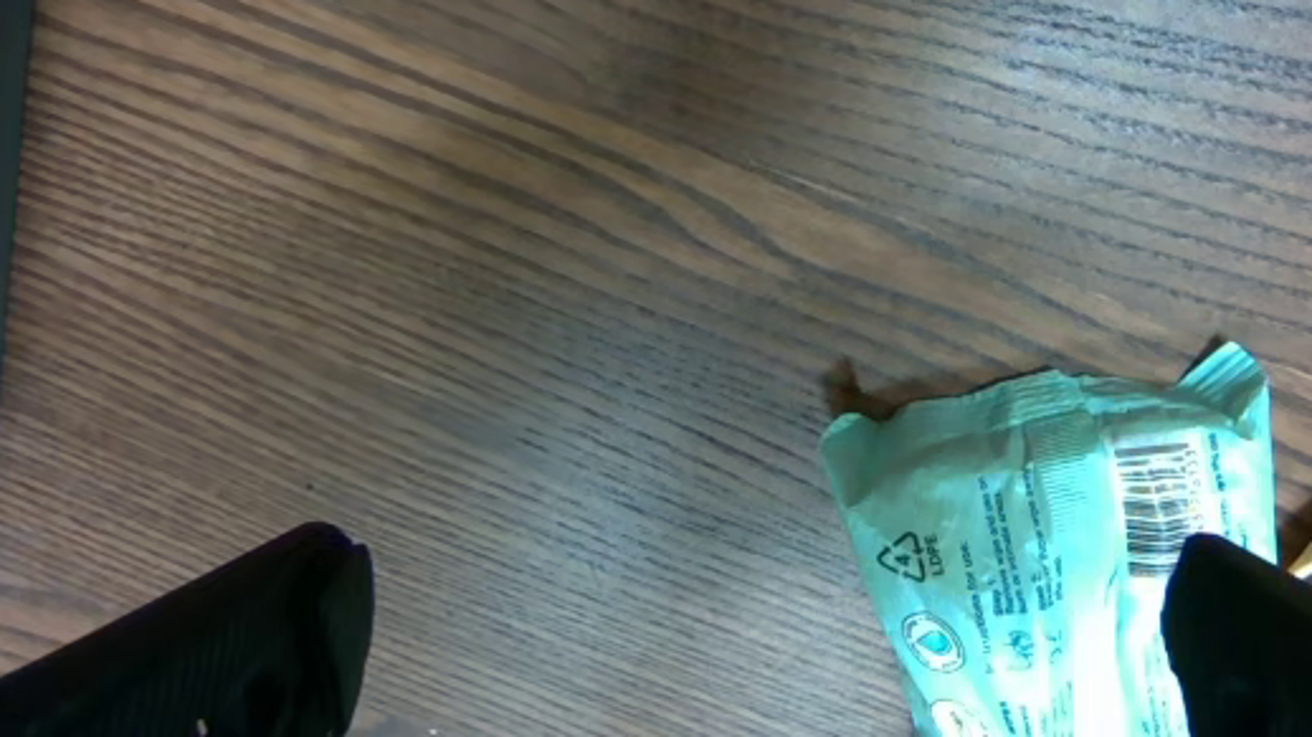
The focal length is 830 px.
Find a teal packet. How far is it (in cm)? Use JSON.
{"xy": [1029, 492], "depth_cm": 14.6}
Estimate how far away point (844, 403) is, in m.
0.168
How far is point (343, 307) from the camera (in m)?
0.175
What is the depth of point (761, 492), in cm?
17.6
